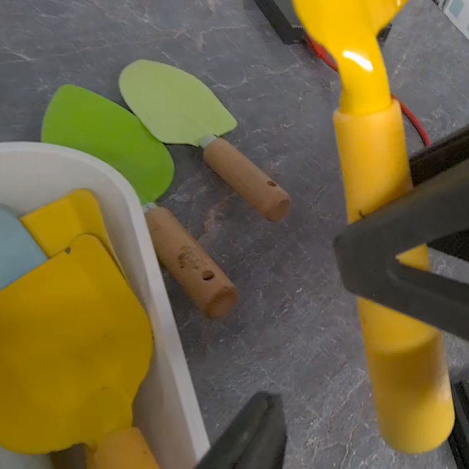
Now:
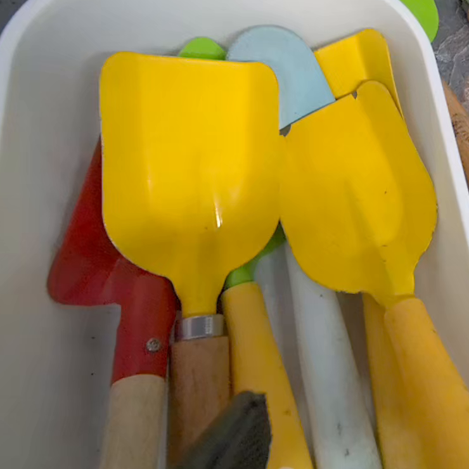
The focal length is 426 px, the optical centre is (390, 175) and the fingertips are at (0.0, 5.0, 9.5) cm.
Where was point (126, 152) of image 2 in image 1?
out of view
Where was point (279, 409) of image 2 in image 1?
out of view
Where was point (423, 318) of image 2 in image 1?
[135, 444]
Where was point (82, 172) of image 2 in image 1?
out of view
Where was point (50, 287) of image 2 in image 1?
out of view
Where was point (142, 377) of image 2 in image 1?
out of view
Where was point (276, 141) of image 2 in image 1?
out of view
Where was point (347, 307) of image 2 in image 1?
[65, 464]
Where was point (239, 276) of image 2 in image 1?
out of view
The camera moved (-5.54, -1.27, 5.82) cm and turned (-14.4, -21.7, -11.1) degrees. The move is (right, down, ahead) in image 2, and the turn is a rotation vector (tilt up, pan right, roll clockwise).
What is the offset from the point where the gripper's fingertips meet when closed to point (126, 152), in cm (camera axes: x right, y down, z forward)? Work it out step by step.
Match in image 1: out of view, so can't triangulate
Estimated depth ≈ 16.5 cm
Right of the camera = (x - centre x) * depth / focal length = (126 - 390) * 16.5 / 426 = -10.2 cm
Down from the camera = (y - centre y) * depth / focal length = (152 - 175) * 16.5 / 426 = -0.9 cm
From the fingertips = (right, down, depth) - fingertips = (-10.2, -0.9, 16.5) - (0.0, 5.0, 9.5) = (-10.2, -5.9, 7.0) cm
Between the fingers? no
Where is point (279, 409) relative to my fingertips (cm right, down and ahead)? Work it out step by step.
Match in image 1: out of view, so can't triangulate
Estimated depth ≈ 16.4 cm
Right of the camera ≈ -4.3 cm
Down from the camera ≈ 8.5 cm
From the fingertips = (right, down, depth) - fingertips = (-4.3, 8.5, 16.4) - (0.0, 5.0, 9.5) = (-4.3, 3.5, 6.9) cm
Between the fingers? no
